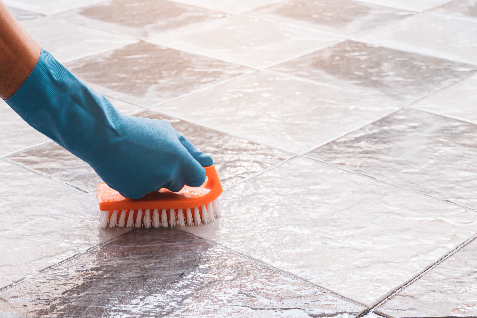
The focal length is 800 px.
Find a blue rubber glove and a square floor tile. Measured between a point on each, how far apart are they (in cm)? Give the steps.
Blue rubber glove: at (107, 134), depth ≈ 94.5 cm
Square floor tile: at (279, 111), depth ≈ 133.2 cm
Gap in the image plane ≈ 22.8 cm
Depth gap = 133.2 - 94.5 = 38.7 cm
Straight-line distance = sqrt(gap in the image plane^2 + depth gap^2) = sqrt(22.8^2 + 38.7^2) = 44.9 cm
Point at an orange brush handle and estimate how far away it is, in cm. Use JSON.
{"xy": [163, 196], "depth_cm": 100.5}
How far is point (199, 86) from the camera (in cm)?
145.5
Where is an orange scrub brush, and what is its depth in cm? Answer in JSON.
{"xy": [162, 205], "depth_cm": 99.0}
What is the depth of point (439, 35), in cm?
173.4
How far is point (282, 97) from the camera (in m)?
1.390
